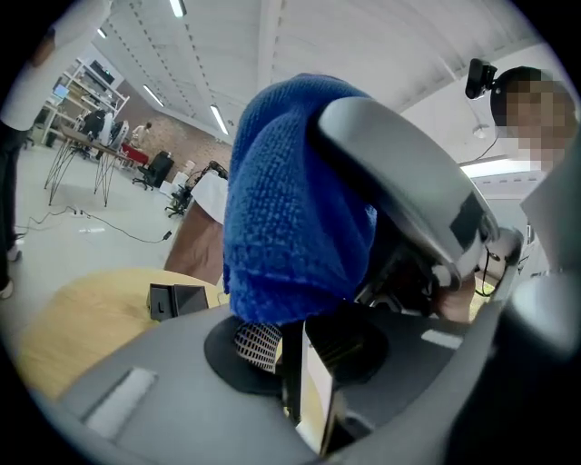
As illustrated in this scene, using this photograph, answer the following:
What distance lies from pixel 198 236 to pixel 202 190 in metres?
0.291

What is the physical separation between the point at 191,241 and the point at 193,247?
4.5 centimetres

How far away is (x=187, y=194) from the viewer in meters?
2.366

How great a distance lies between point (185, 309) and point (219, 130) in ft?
18.078

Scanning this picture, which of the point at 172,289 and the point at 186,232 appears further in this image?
the point at 186,232

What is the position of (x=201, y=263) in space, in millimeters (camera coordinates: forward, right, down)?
(809, -612, 243)

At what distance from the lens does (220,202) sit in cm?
73.0

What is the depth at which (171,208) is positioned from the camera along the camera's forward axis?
243.3 cm

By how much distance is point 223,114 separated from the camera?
3029 mm

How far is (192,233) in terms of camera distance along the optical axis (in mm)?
742

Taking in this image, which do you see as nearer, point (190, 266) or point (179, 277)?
point (179, 277)

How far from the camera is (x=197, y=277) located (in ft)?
2.645

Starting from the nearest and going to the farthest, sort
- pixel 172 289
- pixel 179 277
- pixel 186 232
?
pixel 172 289
pixel 179 277
pixel 186 232

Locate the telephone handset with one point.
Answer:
(292, 372)

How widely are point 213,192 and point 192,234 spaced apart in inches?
12.11

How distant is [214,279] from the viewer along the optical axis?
885 mm

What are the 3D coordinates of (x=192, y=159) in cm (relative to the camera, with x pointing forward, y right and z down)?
(361.7, -326.6, -224.8)

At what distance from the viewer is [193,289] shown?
241 millimetres

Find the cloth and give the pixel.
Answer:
(290, 209)
